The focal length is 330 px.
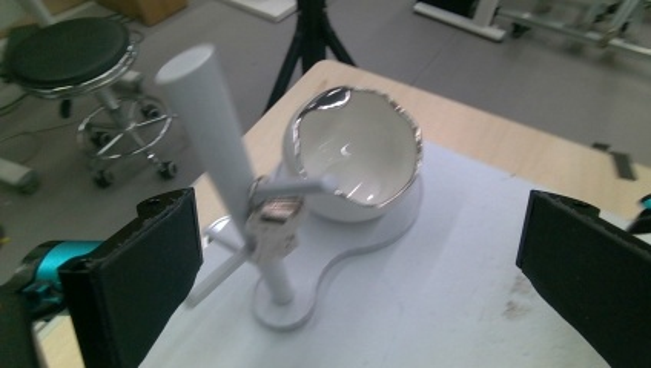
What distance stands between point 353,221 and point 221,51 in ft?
5.18

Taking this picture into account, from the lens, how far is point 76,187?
1.17 m

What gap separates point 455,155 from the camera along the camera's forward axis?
1.366 ft

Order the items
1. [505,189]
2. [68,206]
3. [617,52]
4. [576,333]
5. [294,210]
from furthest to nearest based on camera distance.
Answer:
[617,52] → [68,206] → [505,189] → [576,333] → [294,210]

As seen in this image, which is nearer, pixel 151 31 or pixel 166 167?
pixel 166 167

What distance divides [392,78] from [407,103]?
3.519 ft

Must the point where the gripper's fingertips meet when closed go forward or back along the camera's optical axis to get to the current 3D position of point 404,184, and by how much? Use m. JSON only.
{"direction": "forward", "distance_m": 0.193}

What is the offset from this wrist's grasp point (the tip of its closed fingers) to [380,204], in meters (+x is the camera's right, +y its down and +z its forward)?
(0.038, 0.011, 0.181)

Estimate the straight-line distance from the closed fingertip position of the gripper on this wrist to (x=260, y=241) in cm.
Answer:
8.4

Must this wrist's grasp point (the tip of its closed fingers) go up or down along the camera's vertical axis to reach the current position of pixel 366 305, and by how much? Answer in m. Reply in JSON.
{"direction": "down", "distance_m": 0.107}

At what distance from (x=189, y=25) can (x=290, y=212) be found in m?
1.99

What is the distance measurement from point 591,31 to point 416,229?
1861 millimetres

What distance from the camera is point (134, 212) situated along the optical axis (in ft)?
3.65

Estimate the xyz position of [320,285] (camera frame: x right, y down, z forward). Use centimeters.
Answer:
(-0.5, 9.9, 32.3)

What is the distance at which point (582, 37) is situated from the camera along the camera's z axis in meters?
1.57

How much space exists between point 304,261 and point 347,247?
0.146ft

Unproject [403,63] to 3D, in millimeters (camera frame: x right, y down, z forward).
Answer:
(363, -567, 1563)

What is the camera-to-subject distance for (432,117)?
0.48m

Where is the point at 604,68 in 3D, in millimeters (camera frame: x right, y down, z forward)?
(1294, -540, 1537)

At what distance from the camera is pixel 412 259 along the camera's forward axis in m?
0.34

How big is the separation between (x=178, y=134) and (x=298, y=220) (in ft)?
4.24

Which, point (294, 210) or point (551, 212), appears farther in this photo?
point (294, 210)

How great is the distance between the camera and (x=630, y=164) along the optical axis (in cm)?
42.9

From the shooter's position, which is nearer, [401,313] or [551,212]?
[551,212]

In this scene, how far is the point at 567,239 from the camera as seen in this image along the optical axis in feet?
0.26

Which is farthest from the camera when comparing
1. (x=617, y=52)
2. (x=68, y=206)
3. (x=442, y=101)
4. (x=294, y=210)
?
(x=617, y=52)

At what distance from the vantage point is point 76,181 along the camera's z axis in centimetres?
118.9
